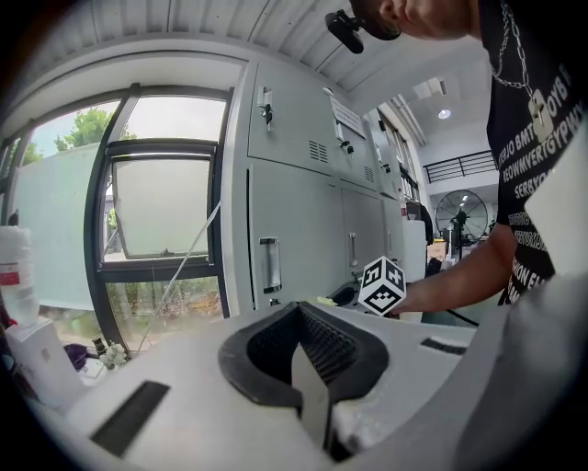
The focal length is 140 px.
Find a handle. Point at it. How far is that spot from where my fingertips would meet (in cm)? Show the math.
Where the fingertips would meet: at (304, 298), depth ≈ 11.0 cm
Handle: at (272, 244), depth ≈ 27.4 cm
Forward = object depth - fingertip depth = 27.4 - 11.0 = 16.4 cm
Right of the fingertips ≈ -5.3 cm
Down from the fingertips ≈ -3.3 cm
Distance = sqrt(forward^2 + right^2 + down^2) = sqrt(16.4^2 + (-5.3)^2 + (-3.3)^2) = 17.5 cm
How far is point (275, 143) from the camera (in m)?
0.31
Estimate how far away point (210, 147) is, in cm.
83.2
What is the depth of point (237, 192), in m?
0.26
